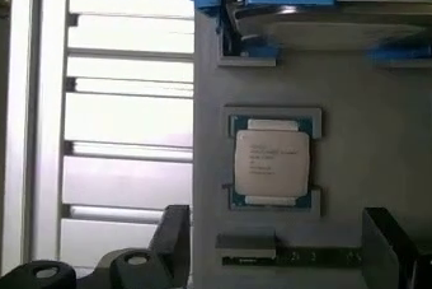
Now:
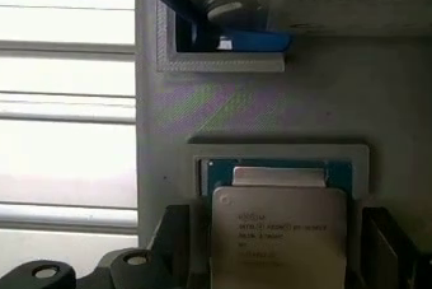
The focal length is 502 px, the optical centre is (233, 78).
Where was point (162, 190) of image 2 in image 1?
[208, 132]
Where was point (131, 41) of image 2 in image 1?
[191, 50]
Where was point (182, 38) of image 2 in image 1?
[224, 49]
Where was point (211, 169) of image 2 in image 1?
[236, 121]
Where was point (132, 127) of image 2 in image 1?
[190, 99]
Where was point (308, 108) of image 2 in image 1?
[289, 88]
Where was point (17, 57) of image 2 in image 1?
[124, 59]
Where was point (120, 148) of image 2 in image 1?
[183, 111]
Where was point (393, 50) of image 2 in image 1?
[336, 57]
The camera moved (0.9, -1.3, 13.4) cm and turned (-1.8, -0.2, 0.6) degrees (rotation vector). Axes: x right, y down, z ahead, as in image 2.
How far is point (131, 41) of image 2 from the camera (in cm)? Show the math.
Same point in image 1: (191, 50)
Lens distortion: small
Corrected for the turn = (191, 50) rotated by (1.8, 0.2, -0.6) degrees = (192, 35)
Disparity in x = 192 − 131 = 61 px
Pixels from centre = 192 − 233 = -41 px
Depth = (focal length × move right − pixels from centre × move ahead) ÷ disparity = (502 × 0.9 − (-41) × 13.4) ÷ 61 = (451.8 − (-549.4)) ÷ 61 = 1001.2 ÷ 61 = 16.4 cm
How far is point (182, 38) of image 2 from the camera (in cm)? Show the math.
Same point in image 1: (224, 49)
Lens distortion: small
Corrected for the turn = (224, 49) rotated by (1.8, 0.2, -0.6) degrees = (225, 33)
Disparity in x = 225 − 182 = 43 px
Pixels from centre = 225 − 233 = -8 px
Depth = (focal length × move right − pixels from centre × move ahead) ÷ disparity = (502 × 0.9 − (-8) × 13.4) ÷ 43 = (451.8 − (-107.2)) ÷ 43 = 559 ÷ 43 = 13.0 cm
